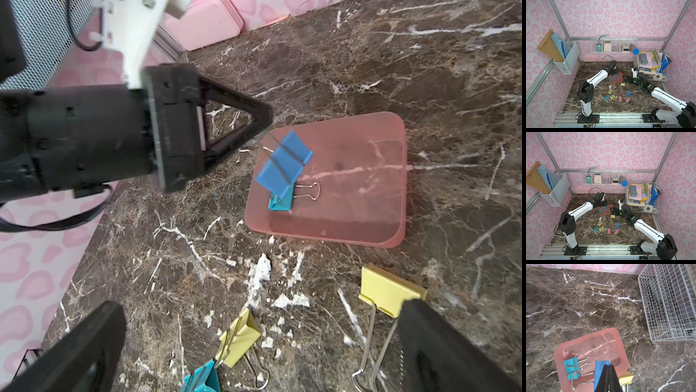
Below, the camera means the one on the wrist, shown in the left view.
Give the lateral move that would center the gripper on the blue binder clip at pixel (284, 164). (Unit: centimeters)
2.3 cm right.

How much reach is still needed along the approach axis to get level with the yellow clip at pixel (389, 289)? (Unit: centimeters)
11.5 cm.

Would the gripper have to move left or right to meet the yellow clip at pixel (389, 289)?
Right.

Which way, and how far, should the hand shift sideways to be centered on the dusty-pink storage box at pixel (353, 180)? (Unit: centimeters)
11.1 cm right.

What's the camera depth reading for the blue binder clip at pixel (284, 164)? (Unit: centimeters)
26.0 cm.

